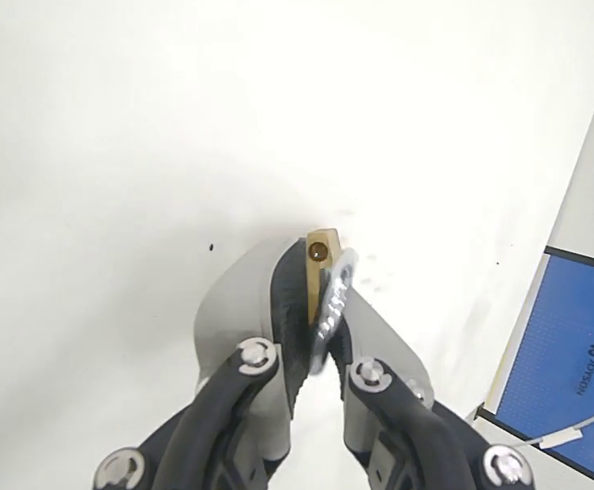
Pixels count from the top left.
How far back from the lens is pixel (342, 84)? I need it in centimetres. -> About 15.4 cm.
depth from camera for pixel (31, 447)
I need it in centimetres. -> About 11.6 cm.
Which is further off, pixel (574, 389) or pixel (241, 197)? -> Pixel (574, 389).
In this image, is pixel (472, 247) over 10 cm away from the camera? Answer yes or no. -> Yes.
Find the distance between pixel (495, 202) and the camera. I need it in centimetres. -> About 30.1 cm.
